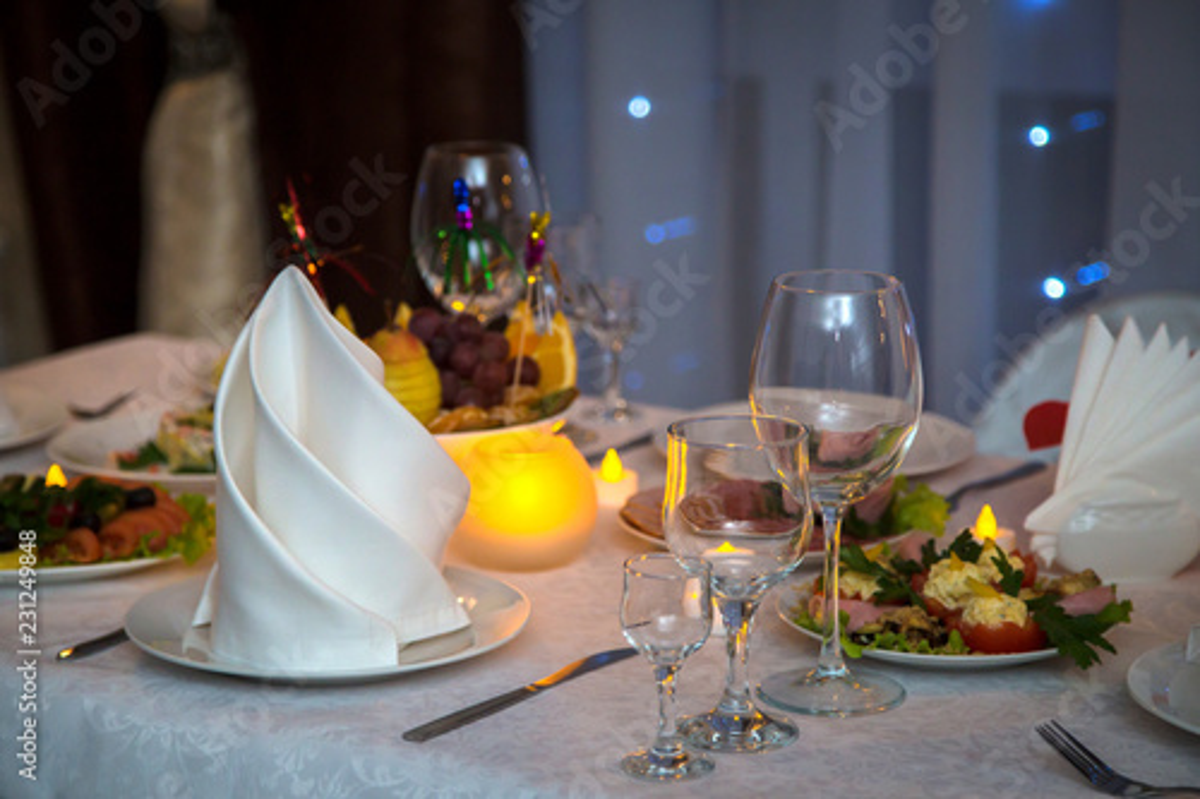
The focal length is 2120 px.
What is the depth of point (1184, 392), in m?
1.18
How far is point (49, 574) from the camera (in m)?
1.18
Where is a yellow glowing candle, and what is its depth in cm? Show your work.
Pixel: (526, 502)
Edge pixels: (478, 565), (572, 445)
Size in the image = sqrt((572 - 478)^2 + (565 - 445)^2) = 152 px
True size: about 8.5 cm
Distance from the camera = focal length * true size / size in the image = 2120 * 8.5 / 152 = 118.6 cm
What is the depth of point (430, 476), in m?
1.08
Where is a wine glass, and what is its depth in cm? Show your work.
Pixel: (848, 425)
Edge pixels: (838, 272), (838, 713)
Size in the image = 713 - 272 = 441 px
True size: about 20.5 cm
Distance from the camera = focal length * true size / size in the image = 2120 * 20.5 / 441 = 98.5 cm
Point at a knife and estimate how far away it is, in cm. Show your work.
Pixel: (514, 697)
Edge pixels: (406, 740), (632, 649)
Size in the image = sqrt((632 - 406)^2 + (740 - 649)^2) = 244 px
True size: about 11.2 cm
Distance from the camera = focal length * true size / size in the image = 2120 * 11.2 / 244 = 97.3 cm
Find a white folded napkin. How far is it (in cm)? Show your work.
Pixel: (322, 500)
Edge pixels: (294, 269), (346, 668)
Size in the image = sqrt((346 - 294)^2 + (668 - 269)^2) = 402 px
True size: about 19.8 cm
Distance from the camera = focal length * true size / size in the image = 2120 * 19.8 / 402 = 104.4 cm
